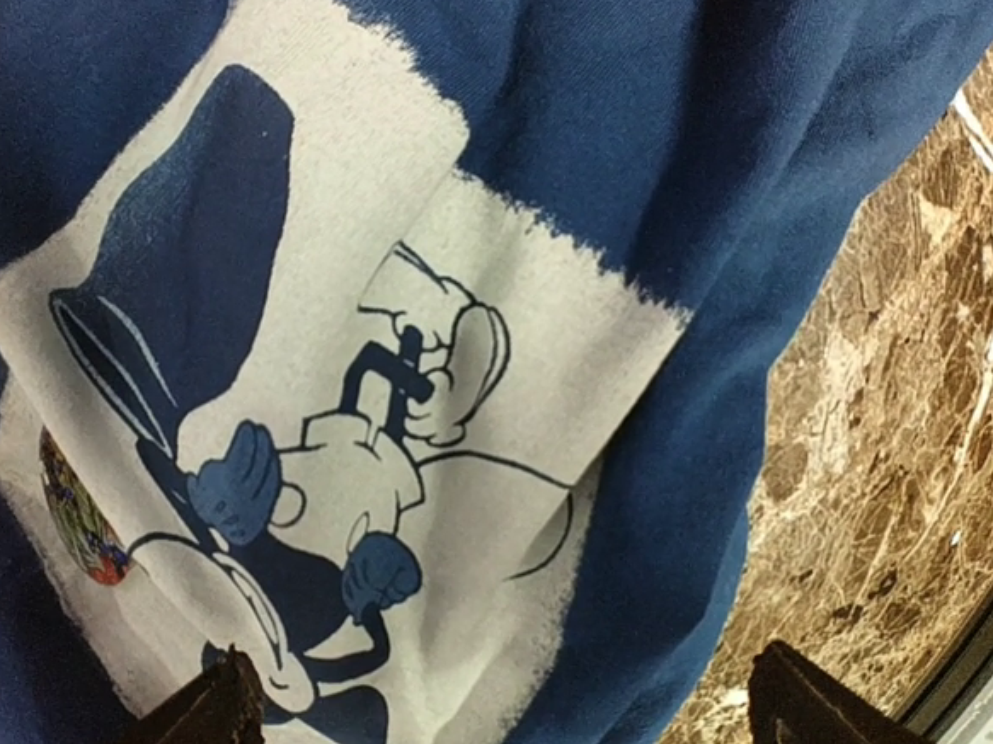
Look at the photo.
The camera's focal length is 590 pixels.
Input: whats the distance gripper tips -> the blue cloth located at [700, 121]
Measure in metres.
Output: approx 0.109 metres
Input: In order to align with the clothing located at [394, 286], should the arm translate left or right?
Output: left
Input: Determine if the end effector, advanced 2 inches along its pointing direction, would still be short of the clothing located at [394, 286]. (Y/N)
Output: N
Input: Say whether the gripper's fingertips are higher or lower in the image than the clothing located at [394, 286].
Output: lower
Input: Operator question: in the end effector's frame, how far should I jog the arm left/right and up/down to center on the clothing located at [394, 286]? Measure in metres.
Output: 0.020 metres left, 0.060 metres up
